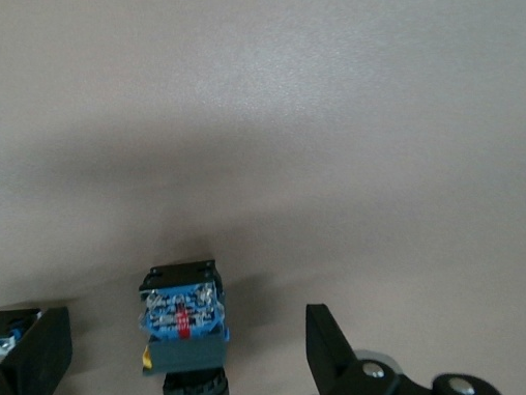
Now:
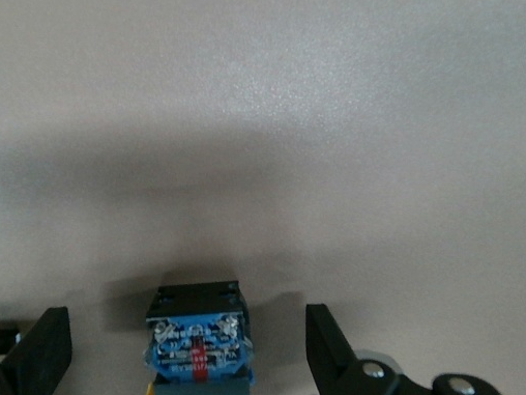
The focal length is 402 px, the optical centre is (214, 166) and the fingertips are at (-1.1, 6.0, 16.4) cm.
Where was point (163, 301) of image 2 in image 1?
[153, 277]
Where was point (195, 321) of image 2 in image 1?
[178, 291]
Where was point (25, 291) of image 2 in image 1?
[43, 278]
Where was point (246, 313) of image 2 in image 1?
[220, 284]
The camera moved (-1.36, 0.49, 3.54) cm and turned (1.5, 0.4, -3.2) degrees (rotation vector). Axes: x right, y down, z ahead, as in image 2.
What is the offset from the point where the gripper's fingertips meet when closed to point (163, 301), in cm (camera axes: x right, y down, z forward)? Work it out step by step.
Match in image 1: (153, 277)
Lens distortion: small
Without the rotation = (153, 277) rotated by (-1.5, -0.4, 3.2) degrees = (143, 285)
Shift in x = 143 - 163 = -20 px
Pixels from centre = 143 - 214 = -71 px
Depth = (focal length · move right - pixels from centre · move ahead) / shift = (402 · (-1.36) - (-71) · 3.54) / (-20) = (-546.72 - (-251.34)) / (-20) = -295.38 / (-20) = 14.8 cm
Right of the camera = (x - centre x) · depth / focal length = (163 - 214) · 14.8 / 402 = -1.9 cm
Down from the camera = (y - centre y) · depth / focal length = (301 - 166) · 14.8 / 402 = 5.0 cm
From the fingertips = (right, down, depth) - fingertips = (-1.9, 5.0, 14.8) - (-1.1, 6.0, 16.4) = (-0.8, -1.0, -1.6) cm
Would closing now pinch that exact spot? maybe
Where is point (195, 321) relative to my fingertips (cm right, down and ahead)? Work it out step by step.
Match in image 1: (178, 291)
Lens distortion: small
Without the rotation = (178, 291) rotated by (-1.5, -0.4, 3.2) degrees = (168, 300)
Shift in x = 168 - 195 = -27 px
Pixels from centre = 168 - 214 = -46 px
Depth = (focal length · move right - pixels from centre · move ahead) / shift = (402 · (-1.36) - (-46) · 3.54) / (-27) = (-546.72 - (-162.84)) / (-27) = -383.88 / (-27) = 14.2 cm
Right of the camera = (x - centre x) · depth / focal length = (195 - 214) · 14.2 / 402 = -0.7 cm
Down from the camera = (y - centre y) · depth / focal length = (321 - 166) · 14.2 / 402 = 5.5 cm
From the fingertips = (right, down, depth) - fingertips = (-0.7, 5.5, 14.2) - (-1.1, 6.0, 16.4) = (0.4, -0.5, -2.2) cm
Would closing now pinch that exact spot? yes
